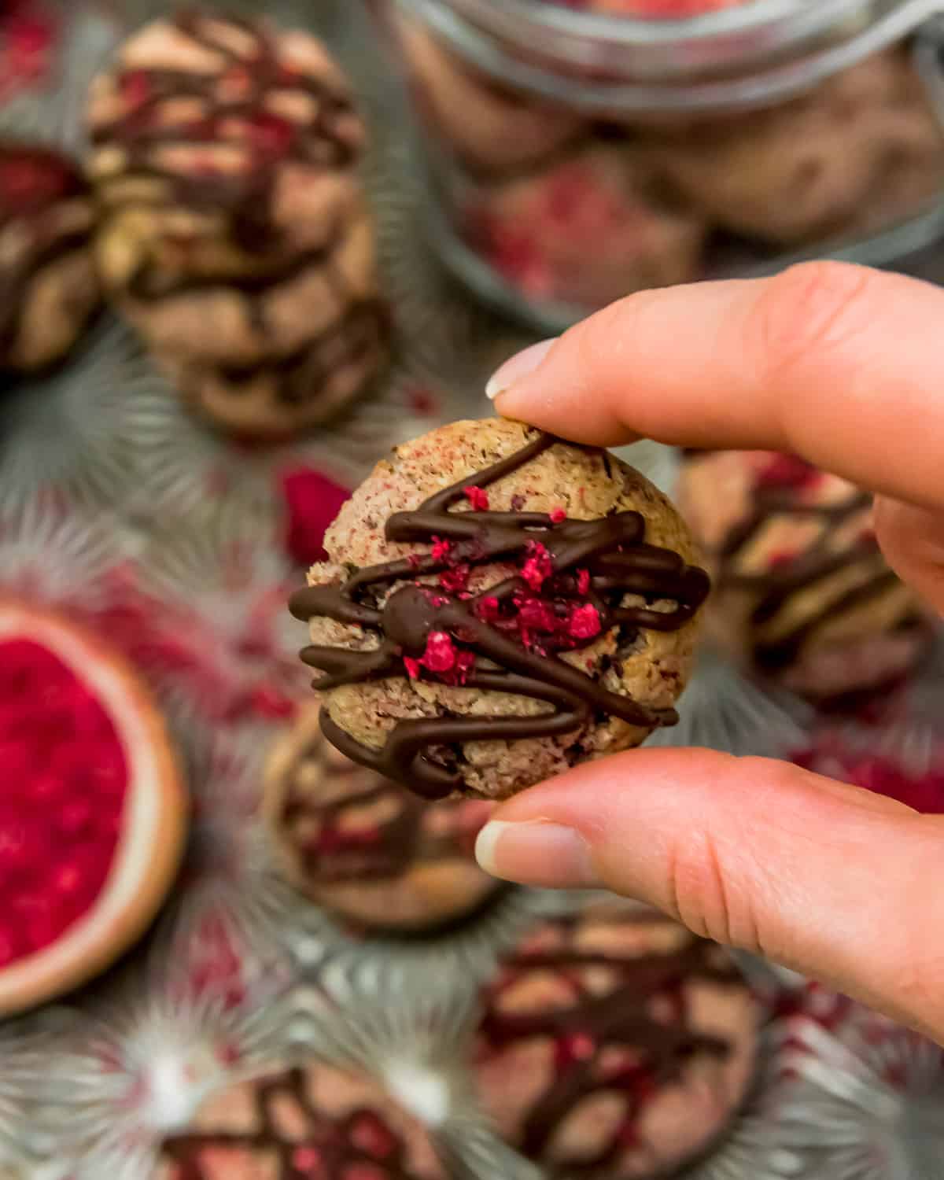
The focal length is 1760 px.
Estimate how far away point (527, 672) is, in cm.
18.6
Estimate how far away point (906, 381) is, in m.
0.178
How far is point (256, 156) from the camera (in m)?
0.274
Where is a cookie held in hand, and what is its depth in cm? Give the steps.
Position in the image: (500, 610)
Edges: (316, 681), (688, 540)
Span in the image = sqrt((688 - 316)^2 + (681 - 540)^2) = 398 px
Actual span ≈ 4.3 cm
Depth = focal length * actual span / span in the image = 1760 * 4.3 / 398 = 19.0 cm
